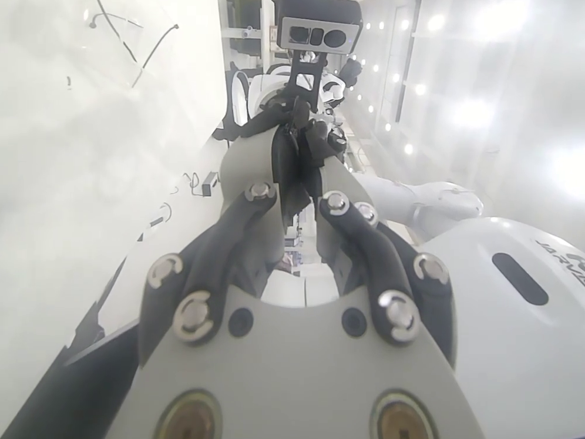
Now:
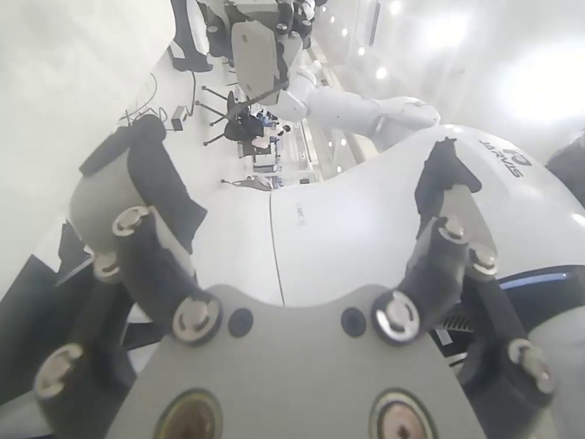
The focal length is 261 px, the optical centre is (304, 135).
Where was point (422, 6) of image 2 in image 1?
[447, 88]
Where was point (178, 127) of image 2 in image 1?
[207, 192]
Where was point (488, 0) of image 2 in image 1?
[515, 85]
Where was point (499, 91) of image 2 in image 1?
[541, 175]
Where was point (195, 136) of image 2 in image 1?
[221, 202]
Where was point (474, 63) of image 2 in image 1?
[508, 144]
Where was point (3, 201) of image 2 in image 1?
[72, 272]
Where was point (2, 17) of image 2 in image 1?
[113, 110]
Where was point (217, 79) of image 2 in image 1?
hidden
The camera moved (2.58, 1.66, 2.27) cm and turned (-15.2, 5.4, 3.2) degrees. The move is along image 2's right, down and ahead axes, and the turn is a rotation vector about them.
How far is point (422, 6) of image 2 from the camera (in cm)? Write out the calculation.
Same point in image 1: (447, 88)
Lens distortion: small
Corrected for the turn = (447, 88) rotated by (15.2, -5.4, -3.2) degrees = (423, 7)
Parallax in x = 423 − 422 = 1 px, too small to triangulate
Depth by eye ≈ 486.6 cm
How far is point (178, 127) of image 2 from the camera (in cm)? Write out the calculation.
Same point in image 1: (207, 192)
Lens distortion: small
Corrected for the turn = (207, 192) rotated by (15.2, -5.4, -3.2) degrees = (182, 129)
Parallax in x = 182 − 178 = 4 px, too small to triangulate
Depth by eye ≈ 233.3 cm
